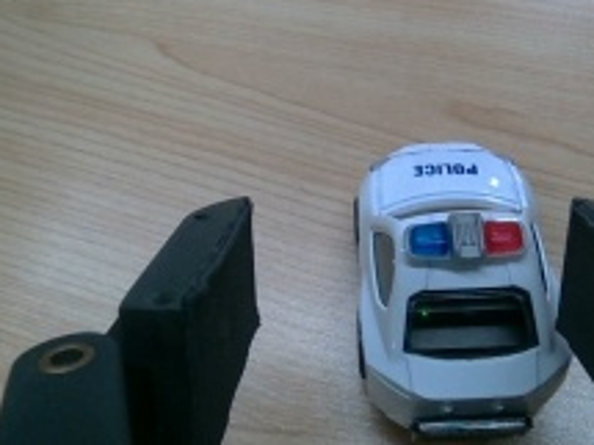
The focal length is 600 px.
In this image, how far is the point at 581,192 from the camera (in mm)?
146

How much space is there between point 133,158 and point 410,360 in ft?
0.33

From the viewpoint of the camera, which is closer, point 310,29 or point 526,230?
point 526,230

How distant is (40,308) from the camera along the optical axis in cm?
15.3

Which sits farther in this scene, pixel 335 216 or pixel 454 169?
pixel 335 216

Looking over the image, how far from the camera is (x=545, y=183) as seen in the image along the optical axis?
148 millimetres

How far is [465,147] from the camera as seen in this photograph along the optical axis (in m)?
0.14

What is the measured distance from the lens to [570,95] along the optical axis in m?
0.16

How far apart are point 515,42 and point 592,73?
0.02 metres

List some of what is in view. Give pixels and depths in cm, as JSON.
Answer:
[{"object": "wooden table", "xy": [189, 45], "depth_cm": 18.6}, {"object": "white toy police car", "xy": [457, 294], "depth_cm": 10.5}]

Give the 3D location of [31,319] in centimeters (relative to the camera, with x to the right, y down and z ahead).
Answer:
(-6.3, 2.3, 15.2)

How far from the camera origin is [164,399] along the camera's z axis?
0.07 metres

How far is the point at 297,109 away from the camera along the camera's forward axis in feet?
0.56

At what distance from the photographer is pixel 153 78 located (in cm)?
18.2

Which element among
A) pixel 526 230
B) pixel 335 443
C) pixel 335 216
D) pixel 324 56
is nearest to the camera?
pixel 526 230

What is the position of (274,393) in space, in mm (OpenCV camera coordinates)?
(-4, 38, 135)

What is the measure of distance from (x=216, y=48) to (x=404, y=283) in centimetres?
10.9

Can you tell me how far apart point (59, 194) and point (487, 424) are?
12.3cm
